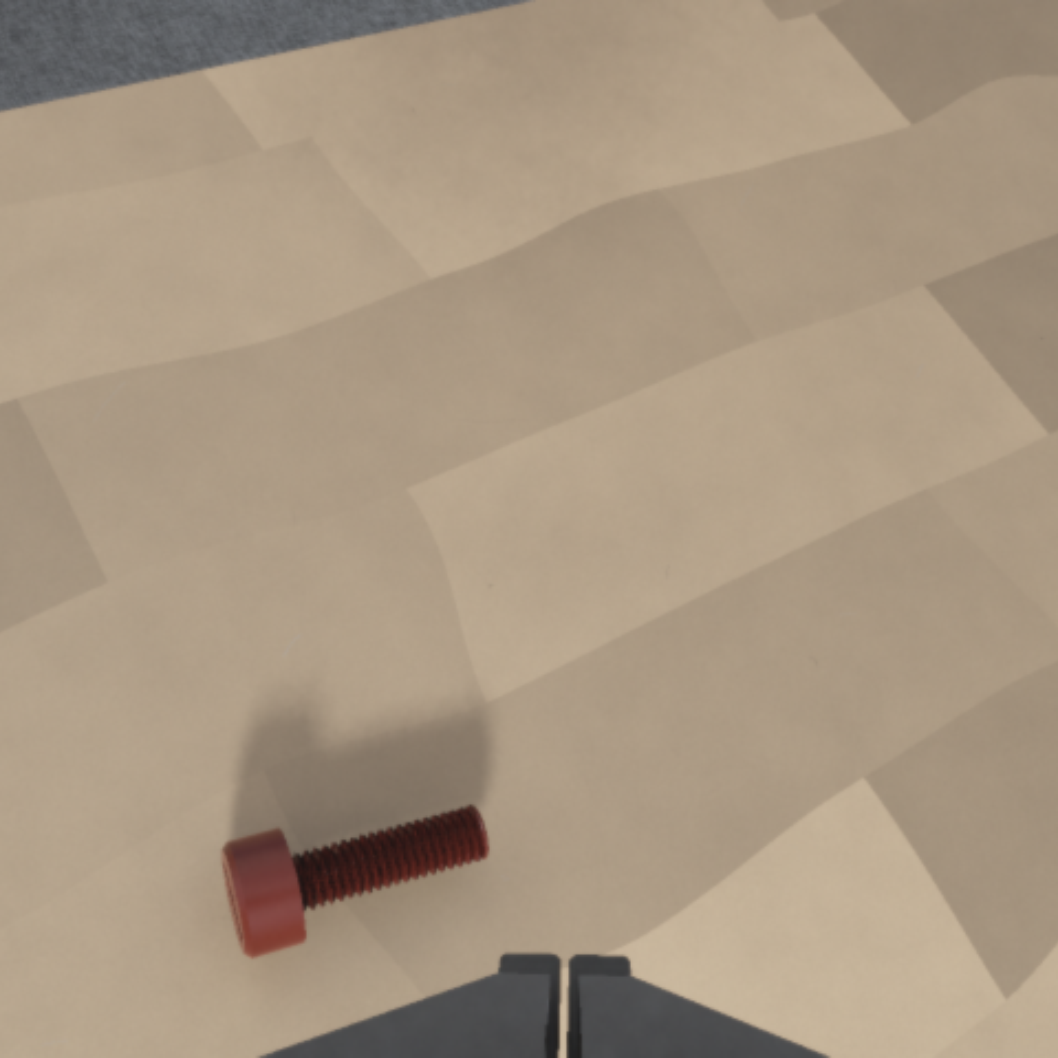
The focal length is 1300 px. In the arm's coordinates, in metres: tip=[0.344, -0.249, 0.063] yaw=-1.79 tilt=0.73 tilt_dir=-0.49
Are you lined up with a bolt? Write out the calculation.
Bolt: pixel (336, 873)
Spot straight below the gripper: below the image
Gap right in the image ≈ -0.021 m
Gap up in the image ≈ 0.045 m
Image right, in the arm's axes = (cos(yaw), sin(yaw)) = (cos(-1.79), sin(-1.79)) = (-0.217, -0.976)
Image up, in the arm's axes = (-sin(yaw), cos(yaw)) = (0.976, -0.217)
Move = gap right · image right + gap up · image up = -0.021 · (-0.217, -0.976) + 0.045 · (0.976, -0.217) = (0.048, 0.011) m
New position = tip + move = (0.344, -0.249) + (0.048, 0.011) = (0.392, -0.238) m
Length of the move = √(0.048² + 0.011²) = 0.049 m
Lined up (within 0.02 m)? 0.049 ≥ 0.02, so no
